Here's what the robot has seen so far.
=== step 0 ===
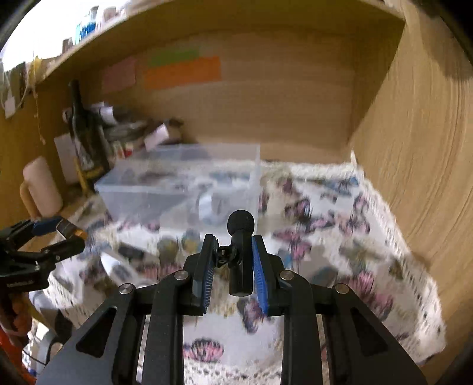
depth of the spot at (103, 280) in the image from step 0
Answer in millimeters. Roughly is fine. 179mm
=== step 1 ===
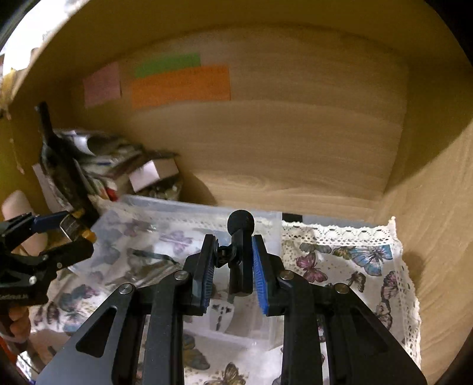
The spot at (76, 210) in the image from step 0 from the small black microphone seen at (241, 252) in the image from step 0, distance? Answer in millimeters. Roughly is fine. 404mm
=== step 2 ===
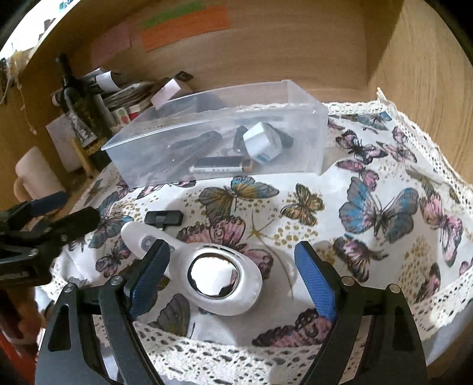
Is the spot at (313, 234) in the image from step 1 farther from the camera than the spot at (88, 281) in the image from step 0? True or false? True
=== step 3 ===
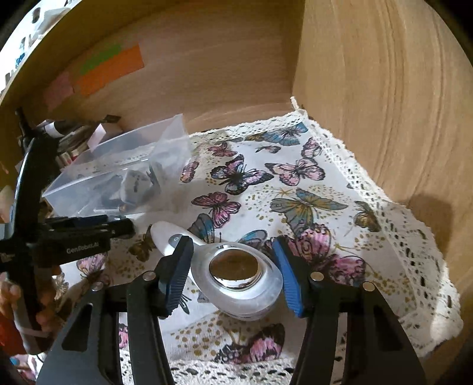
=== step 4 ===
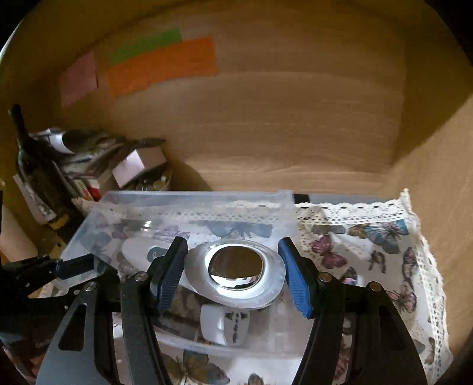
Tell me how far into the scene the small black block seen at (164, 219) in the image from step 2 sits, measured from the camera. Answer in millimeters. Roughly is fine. 175mm
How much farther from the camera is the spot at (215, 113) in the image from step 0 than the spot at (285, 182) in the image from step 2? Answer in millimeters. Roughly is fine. 231mm
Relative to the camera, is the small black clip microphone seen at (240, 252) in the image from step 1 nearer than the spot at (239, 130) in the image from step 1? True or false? True
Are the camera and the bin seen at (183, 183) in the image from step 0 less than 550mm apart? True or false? True
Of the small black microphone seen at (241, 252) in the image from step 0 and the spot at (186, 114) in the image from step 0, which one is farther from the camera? The spot at (186, 114) in the image from step 0
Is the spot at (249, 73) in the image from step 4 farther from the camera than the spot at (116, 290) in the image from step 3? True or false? True
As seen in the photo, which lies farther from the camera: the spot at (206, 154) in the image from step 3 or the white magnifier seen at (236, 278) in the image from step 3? The spot at (206, 154) in the image from step 3
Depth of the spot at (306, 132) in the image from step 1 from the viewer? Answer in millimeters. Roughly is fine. 268mm
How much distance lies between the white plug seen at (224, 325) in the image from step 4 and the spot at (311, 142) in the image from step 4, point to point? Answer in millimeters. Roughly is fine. 274mm
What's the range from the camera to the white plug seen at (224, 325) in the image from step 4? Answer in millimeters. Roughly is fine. 118mm
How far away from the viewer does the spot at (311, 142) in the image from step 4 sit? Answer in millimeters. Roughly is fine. 264mm
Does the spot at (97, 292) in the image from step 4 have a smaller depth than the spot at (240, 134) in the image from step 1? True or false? True
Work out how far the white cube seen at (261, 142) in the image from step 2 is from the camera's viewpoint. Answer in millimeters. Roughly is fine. 171mm
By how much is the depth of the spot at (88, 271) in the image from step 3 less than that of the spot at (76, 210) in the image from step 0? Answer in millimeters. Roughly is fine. 148mm
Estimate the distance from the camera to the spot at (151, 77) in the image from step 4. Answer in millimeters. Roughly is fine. 228mm
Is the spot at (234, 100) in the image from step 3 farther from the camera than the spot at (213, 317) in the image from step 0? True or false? True
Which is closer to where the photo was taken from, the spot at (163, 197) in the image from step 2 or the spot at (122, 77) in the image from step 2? The spot at (163, 197) in the image from step 2
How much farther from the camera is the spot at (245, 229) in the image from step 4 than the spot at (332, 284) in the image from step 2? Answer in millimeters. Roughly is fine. 186mm
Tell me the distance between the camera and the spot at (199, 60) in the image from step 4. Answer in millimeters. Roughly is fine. 207mm
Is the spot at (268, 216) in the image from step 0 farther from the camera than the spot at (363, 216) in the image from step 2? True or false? True
